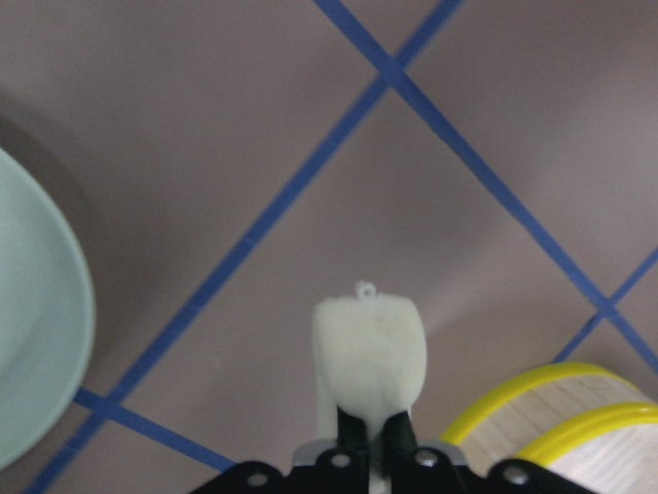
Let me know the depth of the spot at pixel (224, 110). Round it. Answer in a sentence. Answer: The camera is separated from the spot at pixel (224, 110) by 23 cm.
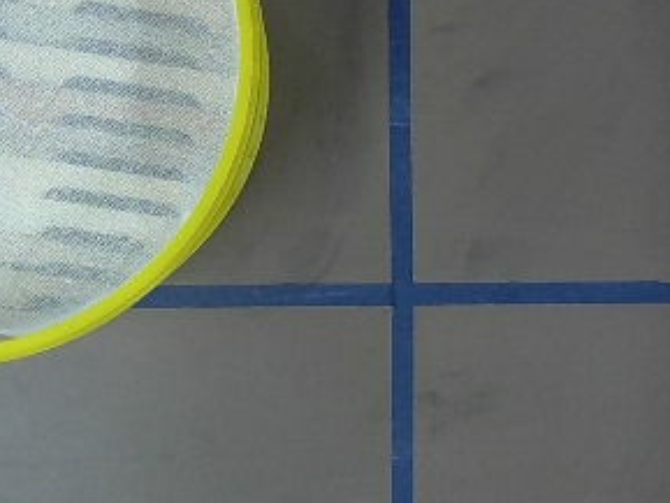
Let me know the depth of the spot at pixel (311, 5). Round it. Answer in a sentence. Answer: The camera is separated from the spot at pixel (311, 5) by 48 cm.
